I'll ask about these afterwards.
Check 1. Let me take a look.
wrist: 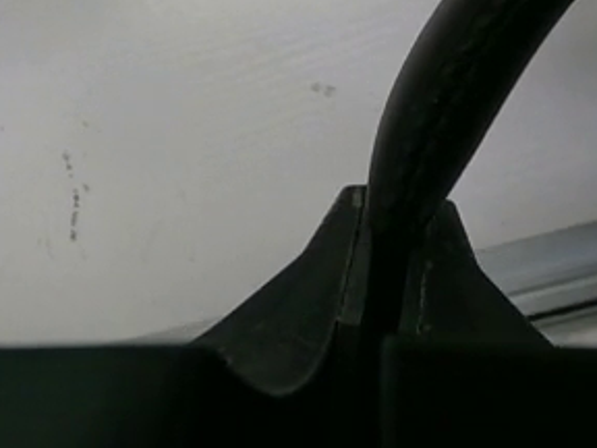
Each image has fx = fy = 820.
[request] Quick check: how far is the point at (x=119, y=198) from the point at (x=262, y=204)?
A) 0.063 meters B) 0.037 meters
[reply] A)
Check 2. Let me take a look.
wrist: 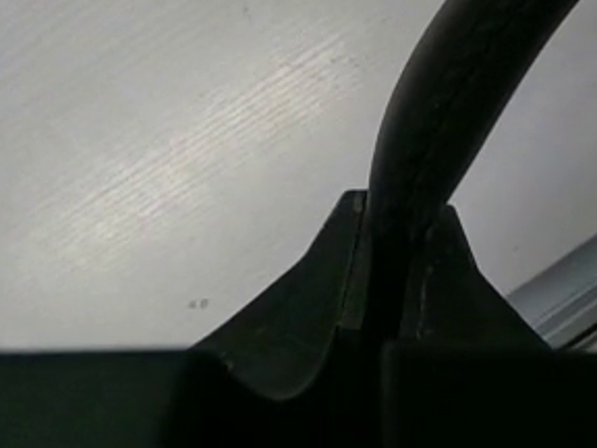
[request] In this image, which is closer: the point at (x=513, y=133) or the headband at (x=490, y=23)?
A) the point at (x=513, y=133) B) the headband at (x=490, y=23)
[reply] B)
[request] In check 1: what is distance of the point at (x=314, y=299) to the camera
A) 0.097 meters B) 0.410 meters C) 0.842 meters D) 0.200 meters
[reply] A)
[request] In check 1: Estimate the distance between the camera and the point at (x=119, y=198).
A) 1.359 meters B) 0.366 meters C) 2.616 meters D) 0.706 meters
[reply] B)
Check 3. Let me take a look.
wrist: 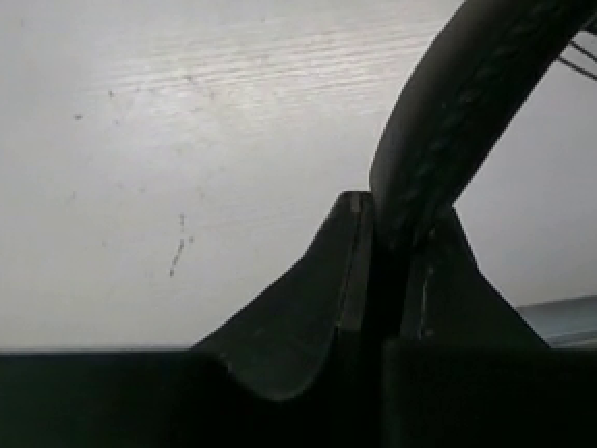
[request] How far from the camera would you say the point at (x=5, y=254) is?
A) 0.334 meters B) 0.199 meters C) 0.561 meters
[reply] C)
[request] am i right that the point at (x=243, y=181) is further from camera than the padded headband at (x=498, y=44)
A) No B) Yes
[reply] B)
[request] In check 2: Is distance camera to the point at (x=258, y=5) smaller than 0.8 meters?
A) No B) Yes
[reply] B)
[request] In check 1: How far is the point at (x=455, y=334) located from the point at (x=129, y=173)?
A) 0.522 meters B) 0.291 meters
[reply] B)
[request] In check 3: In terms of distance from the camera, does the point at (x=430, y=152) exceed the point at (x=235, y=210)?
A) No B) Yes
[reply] A)
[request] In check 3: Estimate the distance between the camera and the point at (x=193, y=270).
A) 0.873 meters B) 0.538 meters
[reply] B)
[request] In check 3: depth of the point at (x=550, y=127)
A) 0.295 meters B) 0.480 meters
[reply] B)
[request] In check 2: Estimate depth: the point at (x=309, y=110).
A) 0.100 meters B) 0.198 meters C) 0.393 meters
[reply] C)
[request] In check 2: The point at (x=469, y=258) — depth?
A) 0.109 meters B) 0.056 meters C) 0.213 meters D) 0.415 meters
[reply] A)
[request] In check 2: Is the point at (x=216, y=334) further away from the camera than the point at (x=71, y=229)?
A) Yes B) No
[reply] B)
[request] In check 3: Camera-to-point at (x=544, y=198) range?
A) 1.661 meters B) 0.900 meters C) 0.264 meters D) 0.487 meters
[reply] D)
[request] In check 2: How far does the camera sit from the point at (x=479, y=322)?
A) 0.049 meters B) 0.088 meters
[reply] B)
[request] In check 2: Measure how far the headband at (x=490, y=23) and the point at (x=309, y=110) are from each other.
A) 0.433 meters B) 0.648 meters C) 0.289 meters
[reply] C)
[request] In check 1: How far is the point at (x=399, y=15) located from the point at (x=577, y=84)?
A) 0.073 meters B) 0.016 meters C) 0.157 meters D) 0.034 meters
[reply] A)
